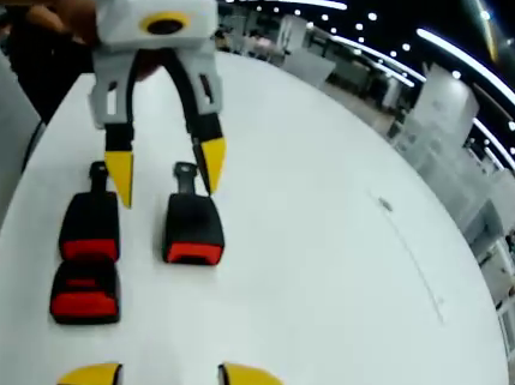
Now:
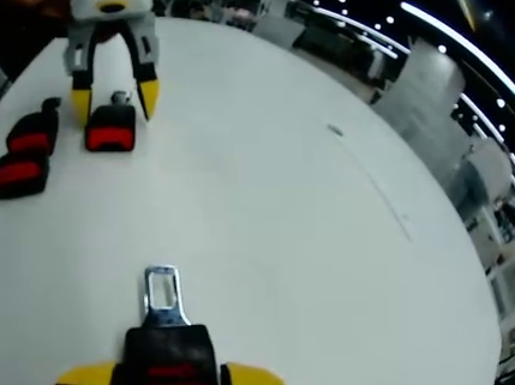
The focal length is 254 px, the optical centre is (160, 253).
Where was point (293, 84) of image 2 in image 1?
[337, 140]
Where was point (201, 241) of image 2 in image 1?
[289, 383]
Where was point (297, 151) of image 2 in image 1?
[360, 246]
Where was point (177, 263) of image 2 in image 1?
out of view
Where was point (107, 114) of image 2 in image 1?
[188, 212]
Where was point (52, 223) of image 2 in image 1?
[136, 369]
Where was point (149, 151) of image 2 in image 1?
[232, 264]
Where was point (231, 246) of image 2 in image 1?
[313, 383]
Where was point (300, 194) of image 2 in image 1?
[366, 306]
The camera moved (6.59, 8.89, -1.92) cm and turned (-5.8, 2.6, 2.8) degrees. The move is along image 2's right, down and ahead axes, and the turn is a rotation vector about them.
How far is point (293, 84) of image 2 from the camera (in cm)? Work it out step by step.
Match in image 1: (337, 140)
Lens distortion: too large to triangulate
Depth by eye ≈ 49.6 cm
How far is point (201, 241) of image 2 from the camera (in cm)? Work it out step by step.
Match in image 1: (289, 383)
Lens distortion: too large to triangulate
Depth by eye ≈ 19.3 cm
